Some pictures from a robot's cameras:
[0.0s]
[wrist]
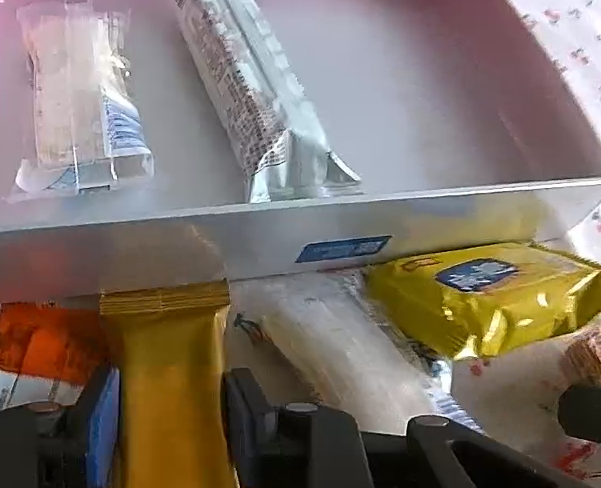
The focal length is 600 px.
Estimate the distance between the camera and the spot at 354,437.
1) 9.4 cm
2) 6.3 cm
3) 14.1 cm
1
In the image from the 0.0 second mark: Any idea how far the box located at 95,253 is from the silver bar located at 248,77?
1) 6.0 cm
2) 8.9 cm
2
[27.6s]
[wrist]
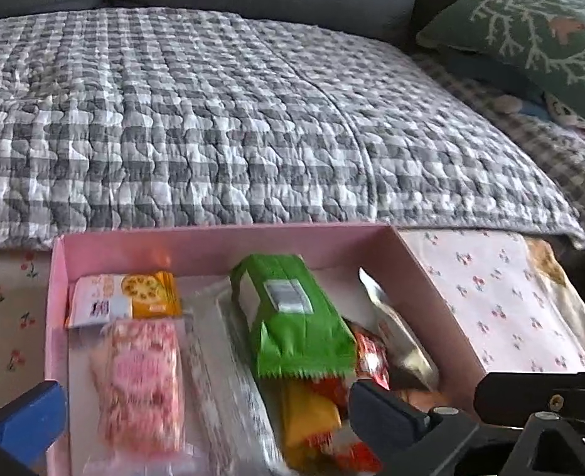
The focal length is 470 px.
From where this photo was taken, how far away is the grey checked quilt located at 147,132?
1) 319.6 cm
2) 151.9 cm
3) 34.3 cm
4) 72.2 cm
3
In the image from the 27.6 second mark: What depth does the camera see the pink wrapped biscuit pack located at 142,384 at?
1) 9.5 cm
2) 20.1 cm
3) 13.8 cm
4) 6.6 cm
2
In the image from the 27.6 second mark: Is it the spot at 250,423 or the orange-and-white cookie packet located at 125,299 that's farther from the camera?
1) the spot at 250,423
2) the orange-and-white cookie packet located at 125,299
2
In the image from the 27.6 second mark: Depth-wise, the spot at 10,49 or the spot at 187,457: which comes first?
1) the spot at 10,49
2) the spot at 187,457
2
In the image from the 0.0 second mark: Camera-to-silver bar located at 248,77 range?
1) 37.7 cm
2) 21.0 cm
2
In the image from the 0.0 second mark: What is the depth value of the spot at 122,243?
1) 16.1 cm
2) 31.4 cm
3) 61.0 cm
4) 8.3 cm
1
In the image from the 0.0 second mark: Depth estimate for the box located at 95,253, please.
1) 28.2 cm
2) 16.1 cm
2
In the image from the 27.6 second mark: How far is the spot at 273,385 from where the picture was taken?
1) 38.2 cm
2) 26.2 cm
2
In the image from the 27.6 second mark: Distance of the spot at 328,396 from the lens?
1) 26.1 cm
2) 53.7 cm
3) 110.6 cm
1
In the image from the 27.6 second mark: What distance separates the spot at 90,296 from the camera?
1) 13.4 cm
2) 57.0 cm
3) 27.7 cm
3
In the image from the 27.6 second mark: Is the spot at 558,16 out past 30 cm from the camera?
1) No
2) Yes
2
